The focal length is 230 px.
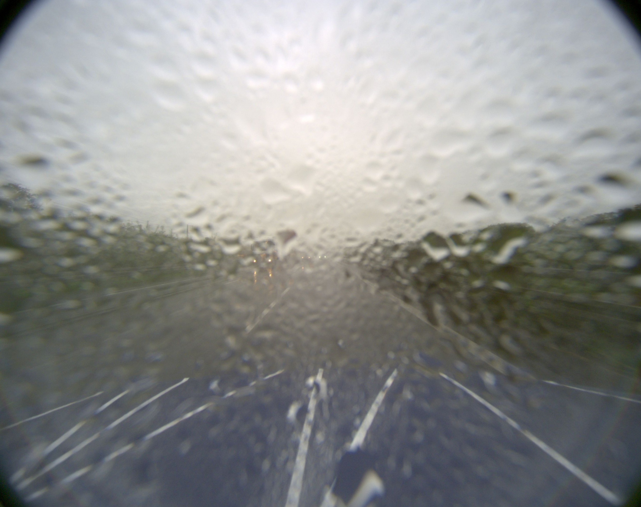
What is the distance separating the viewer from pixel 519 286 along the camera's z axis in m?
5.35

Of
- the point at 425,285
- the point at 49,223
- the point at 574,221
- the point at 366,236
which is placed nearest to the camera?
the point at 366,236

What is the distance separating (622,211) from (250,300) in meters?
38.7

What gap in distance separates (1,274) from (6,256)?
1884 millimetres

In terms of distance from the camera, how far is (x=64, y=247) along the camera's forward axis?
1561 cm

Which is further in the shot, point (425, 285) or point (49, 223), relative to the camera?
point (49, 223)

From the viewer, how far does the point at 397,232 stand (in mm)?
2750

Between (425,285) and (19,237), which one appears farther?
(19,237)

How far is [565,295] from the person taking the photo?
470 cm

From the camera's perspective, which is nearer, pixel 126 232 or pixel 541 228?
pixel 126 232

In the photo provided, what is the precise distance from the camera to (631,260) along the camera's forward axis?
2087cm

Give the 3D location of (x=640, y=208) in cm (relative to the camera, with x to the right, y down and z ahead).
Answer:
(3118, -461, 2199)

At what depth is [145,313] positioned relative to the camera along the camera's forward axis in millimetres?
6503

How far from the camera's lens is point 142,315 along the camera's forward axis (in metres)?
6.31

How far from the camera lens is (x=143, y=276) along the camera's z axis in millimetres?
16493

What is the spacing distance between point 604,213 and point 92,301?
44.0 meters

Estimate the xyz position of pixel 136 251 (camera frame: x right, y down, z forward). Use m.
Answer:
(-17.75, -0.47, 21.55)

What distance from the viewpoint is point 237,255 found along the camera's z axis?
4470cm

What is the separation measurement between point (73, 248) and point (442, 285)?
2279cm

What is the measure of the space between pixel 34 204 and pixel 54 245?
77.8 metres

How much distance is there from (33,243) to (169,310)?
49.2 ft

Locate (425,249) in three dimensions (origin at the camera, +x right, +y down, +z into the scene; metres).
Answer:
(29.18, -1.72, 63.35)

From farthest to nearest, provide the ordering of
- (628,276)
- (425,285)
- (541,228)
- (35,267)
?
(541,228)
(35,267)
(425,285)
(628,276)
